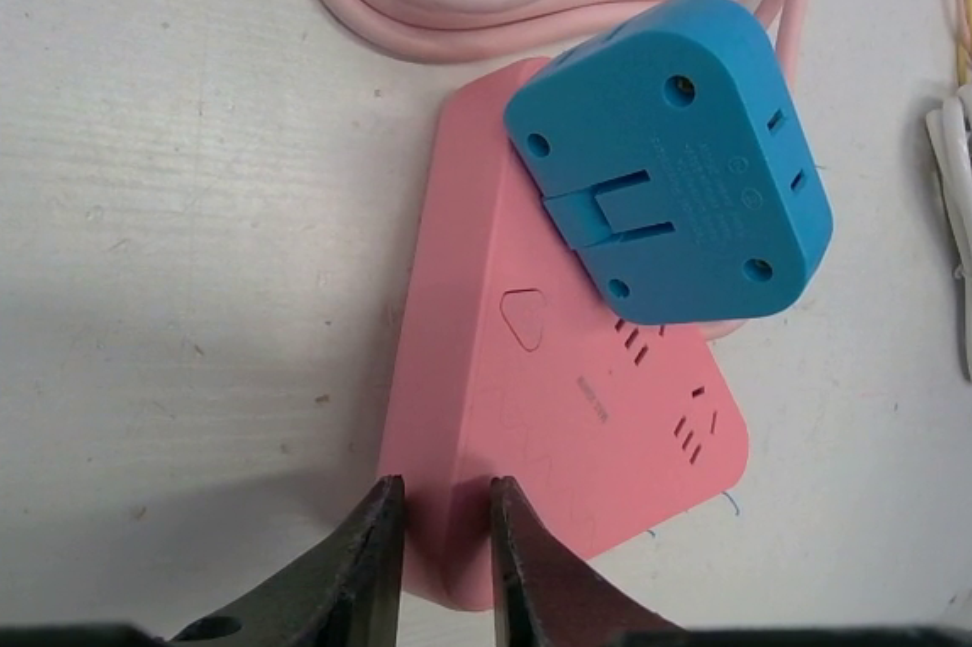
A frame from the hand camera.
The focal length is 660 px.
Prompt: narrower than 3.9 centimetres, the blue plug located at <657, 136>? True or false?
Response: False

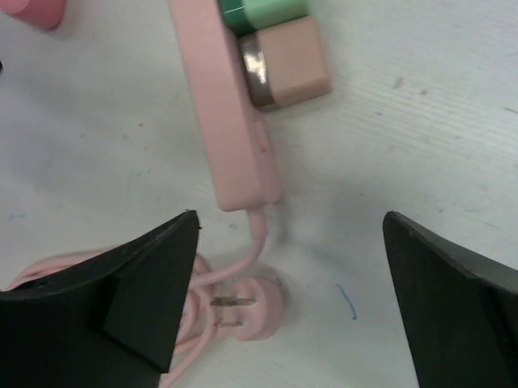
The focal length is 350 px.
Prompt: narrower than 6 centimetres, the tan-pink plug located at <254, 309>? True or false?
Response: True

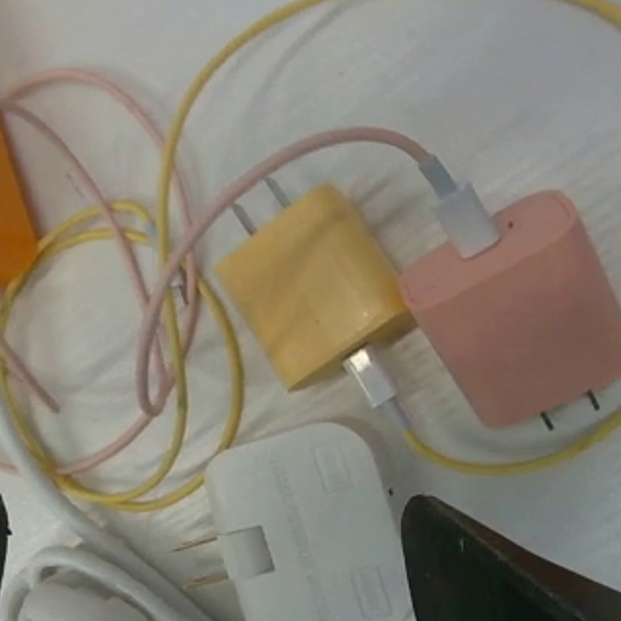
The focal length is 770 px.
Prompt: narrower than 5 centimetres, the plug located at <520, 318>? True or false?
Response: True

